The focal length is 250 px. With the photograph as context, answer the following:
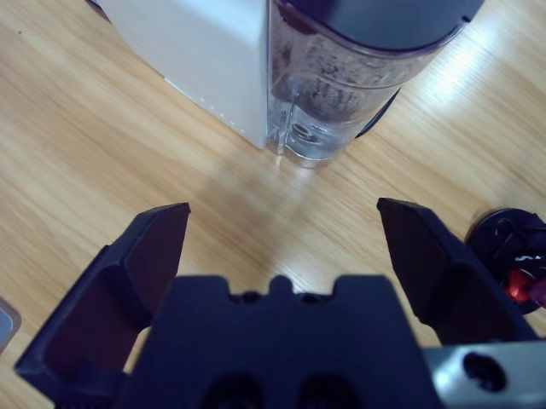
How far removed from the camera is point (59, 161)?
0.250 m

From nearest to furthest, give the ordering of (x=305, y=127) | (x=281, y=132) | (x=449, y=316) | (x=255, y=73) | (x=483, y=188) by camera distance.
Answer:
(x=449, y=316) → (x=255, y=73) → (x=305, y=127) → (x=281, y=132) → (x=483, y=188)

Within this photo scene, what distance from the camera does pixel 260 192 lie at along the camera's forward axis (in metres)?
0.259

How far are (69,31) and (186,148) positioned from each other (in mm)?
185

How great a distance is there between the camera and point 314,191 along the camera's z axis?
26.2 centimetres

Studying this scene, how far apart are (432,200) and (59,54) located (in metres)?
0.427

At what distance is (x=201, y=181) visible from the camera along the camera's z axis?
256 mm

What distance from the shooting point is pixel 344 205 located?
263 millimetres

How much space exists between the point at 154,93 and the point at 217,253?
17.9cm

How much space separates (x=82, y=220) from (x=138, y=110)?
0.405 feet

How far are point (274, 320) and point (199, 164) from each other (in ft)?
0.774

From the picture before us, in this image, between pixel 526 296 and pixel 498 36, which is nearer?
pixel 526 296

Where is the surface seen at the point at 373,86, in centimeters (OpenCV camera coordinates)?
(4.4, -6.1, 11.9)

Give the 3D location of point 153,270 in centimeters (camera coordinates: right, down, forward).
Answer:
(-4.4, 1.9, 8.7)

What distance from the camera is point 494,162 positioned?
27.6cm

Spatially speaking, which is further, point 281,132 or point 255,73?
point 281,132

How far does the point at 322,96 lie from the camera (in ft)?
0.447

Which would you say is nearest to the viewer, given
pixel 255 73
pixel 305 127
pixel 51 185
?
pixel 255 73

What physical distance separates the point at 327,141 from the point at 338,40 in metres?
0.100

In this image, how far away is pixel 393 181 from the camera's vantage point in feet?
0.880

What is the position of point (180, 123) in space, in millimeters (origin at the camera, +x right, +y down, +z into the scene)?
(-103, -96, 261)

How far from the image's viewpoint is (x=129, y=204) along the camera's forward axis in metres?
0.250

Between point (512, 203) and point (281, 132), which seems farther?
point (512, 203)
